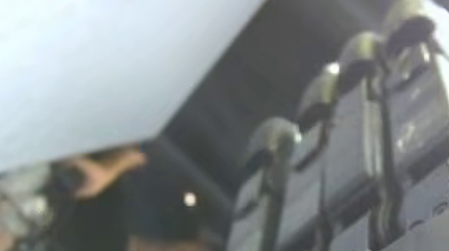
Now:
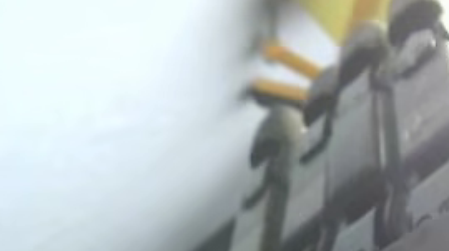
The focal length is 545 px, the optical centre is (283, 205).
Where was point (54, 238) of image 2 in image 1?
[11, 140]
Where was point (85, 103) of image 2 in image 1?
out of view
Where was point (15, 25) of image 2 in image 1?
out of view
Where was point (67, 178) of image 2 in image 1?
out of view
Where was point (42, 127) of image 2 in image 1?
out of view
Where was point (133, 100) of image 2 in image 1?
out of view
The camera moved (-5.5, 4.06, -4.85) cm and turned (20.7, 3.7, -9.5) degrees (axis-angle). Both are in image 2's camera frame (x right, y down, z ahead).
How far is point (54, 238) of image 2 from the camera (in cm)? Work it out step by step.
Match in image 1: (11, 140)
Lens distortion: small
With the camera's turn undone = (11, 140) rotated by (-20.7, -3.7, 9.5) degrees = (-38, 290)
Disparity in x = -38 - 54 = -92 px
Pixels from centre = -38 - 283 = -321 px
Depth = (focal length * move right - pixels from centre * move ahead) / disparity = (545 * (-5.5) - (-321) * (-4.85)) / (-92) = (-2997.5 - 1556.85) / (-92) = -4554.35 / (-92) = 49.5 cm
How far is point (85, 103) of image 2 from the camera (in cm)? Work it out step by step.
Match in image 1: out of view, so can't triangulate
Estimated depth ≈ 36.5 cm
